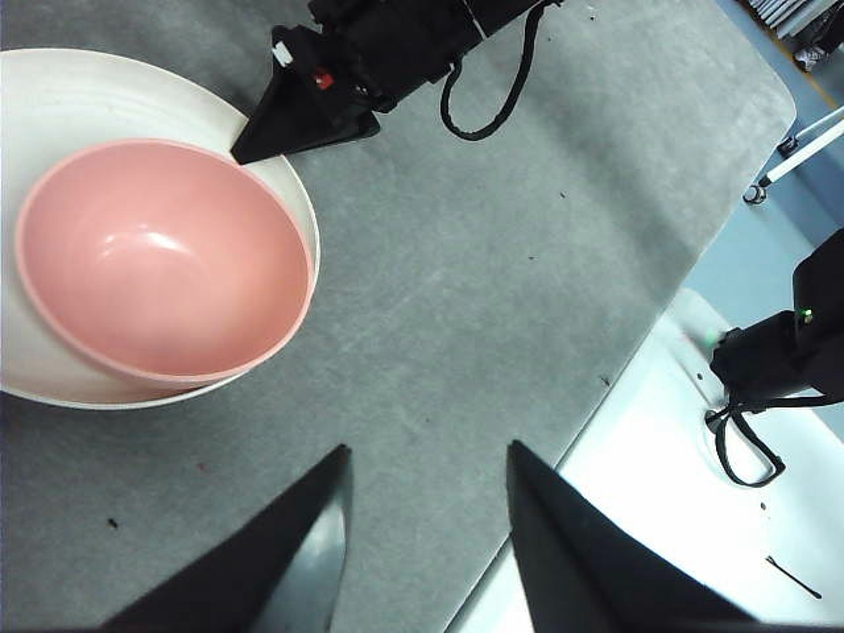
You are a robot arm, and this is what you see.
the white plate near (79, 86) vert. offset from the gripper's centerline, wrist cam	up by 74 mm
the red bowl near (160, 264) fingertip range	246 mm
the white plate near (79, 86) along-axis offset from the jaw tips	216 mm
the white plate near (79, 86) left/right of gripper	left
